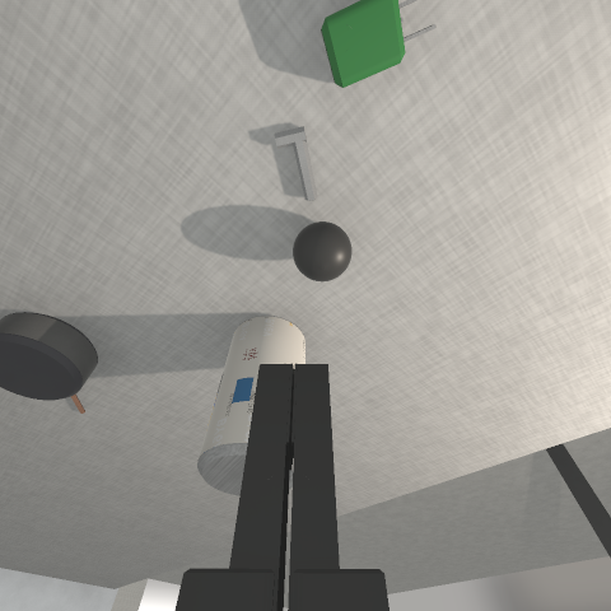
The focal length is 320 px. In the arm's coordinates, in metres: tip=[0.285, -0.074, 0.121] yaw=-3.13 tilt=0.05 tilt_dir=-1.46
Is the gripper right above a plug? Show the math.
Plug: at (365, 40)
Spot straight below the gripper: (300, 270)
Gap right in the image ≈ 0.033 m
Gap up in the image ≈ 0.116 m
Image right, in the arm's axes = (cos(yaw), sin(yaw)) = (cos(-3.13), sin(-3.13)) = (-1.000, -0.012)
Image up, in the arm's axes = (-sin(yaw), cos(yaw)) = (0.012, -1.000)
Move = gap right × image right + gap up × image up = 0.033 × (-1.000, -0.012) + 0.116 × (0.012, -1.000) = (-0.032, -0.116) m
Target = tip + move = (0.285, -0.074) + (-0.032, -0.116) = (0.253, -0.190) m
Distance to move = √((-0.032)² + (-0.116)²) = 0.120 m
Lined up (within 0.02 m)? 0.120 ≥ 0.02, so no
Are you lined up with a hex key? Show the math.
Hex key: at (301, 157)
Spot straight below the gripper: (300, 270)
Gap right in the image ≈ 0.002 m
Gap up in the image ≈ 0.063 m
Image right, in the arm's axes = (cos(yaw), sin(yaw)) = (cos(-3.13), sin(-3.13)) = (-1.000, -0.012)
Image up, in the arm's axes = (-sin(yaw), cos(yaw)) = (0.012, -1.000)
Move = gap right × image right + gap up × image up = 0.002 × (-1.000, -0.012) + 0.063 × (0.012, -1.000) = (-0.001, -0.063) m
Target = tip + move = (0.285, -0.074) + (-0.001, -0.063) = (0.284, -0.137) m
Distance to move = √((-0.001)² + (-0.063)²) = 0.063 m
Lined up (within 0.02 m)? 0.063 ≥ 0.02, so no
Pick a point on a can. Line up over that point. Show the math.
Can: at (238, 396)
Spot straight below the gripper: (300, 270)
Gap right in the image ≈ -0.041 m
Gap up in the image ≈ -0.064 m
Image right, in the arm's axes = (cos(yaw), sin(yaw)) = (cos(-3.13), sin(-3.13)) = (-1.000, -0.012)
Image up, in the arm's axes = (-sin(yaw), cos(yaw)) = (0.012, -1.000)
Move = gap right × image right + gap up × image up = -0.041 × (-1.000, -0.012) + (-0.064) × (0.012, -1.000) = (0.040, 0.064) m
Target = tip + move = (0.285, -0.074) + (0.040, 0.064) = (0.325, -0.010) m
Distance to move = √(0.040² + 0.064²) = 0.075 m
Lined up before moving (within 0.02 m)? 0.075 ≥ 0.02, so no
